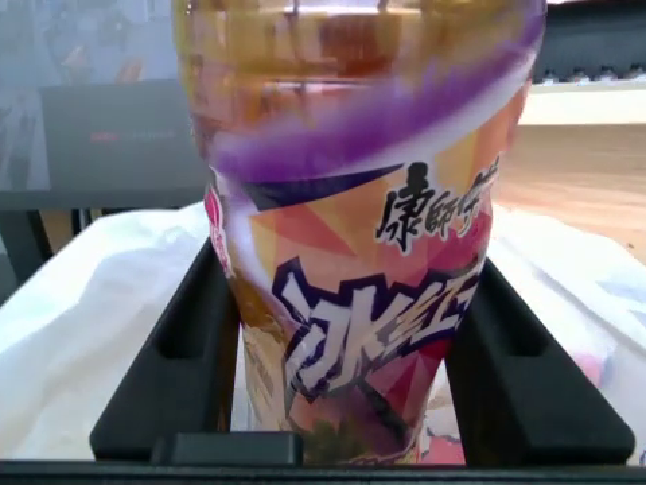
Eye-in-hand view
1. So how far away from us is point [187, 408] in this picture? Use a full sentence.
In camera coordinates, point [187, 408] has a depth of 0.069 m.
2. does point [0, 101] sit closer to the lens than point [15, 416] does
no
3. Which is nearer to us in this shot, point [619, 174] or point [181, 410]? Use a full sentence.
Of point [619, 174] and point [181, 410], the one in front from the camera's view is point [181, 410].
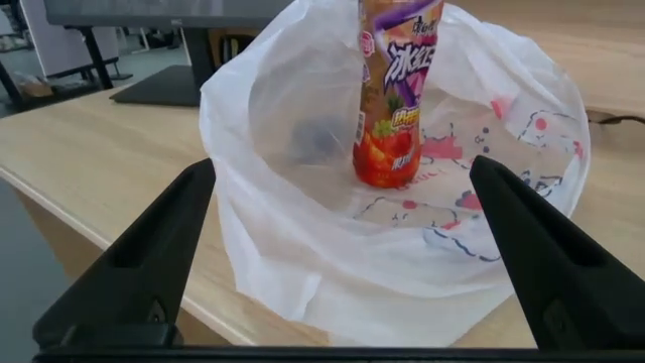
4. So how far away from us is point [346, 257] in this picture? Use a full sentence.
In camera coordinates, point [346, 257] has a depth of 0.206 m.
5. does point [499, 112] sit closer to the lens than point [610, 81] does
yes
6. Which is nearer to us in this shot, point [512, 94] or point [137, 272]? Use a full sentence.
Of point [512, 94] and point [137, 272], the one in front from the camera's view is point [137, 272].
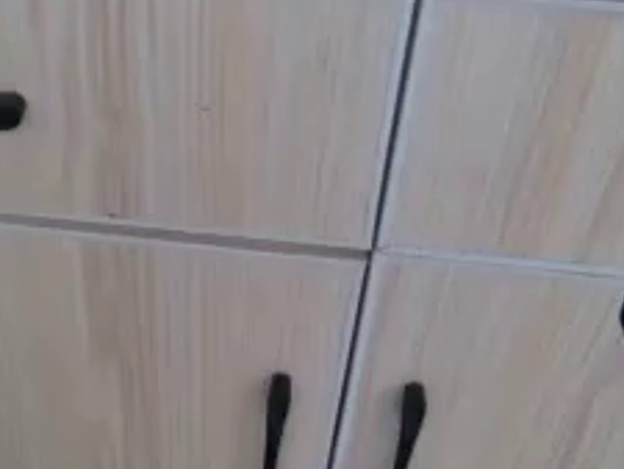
7. So how far away from us is point [425, 198] in this picture? Use a full sentence.
In camera coordinates, point [425, 198] has a depth of 0.444 m.
8. does point [259, 173] sit closer to the lens than point [373, 459] does
yes
9. Which is nearer to us in this shot, point [517, 131] or point [508, 381]? Use a full sentence.
Of point [517, 131] and point [508, 381], the one in front from the camera's view is point [517, 131].
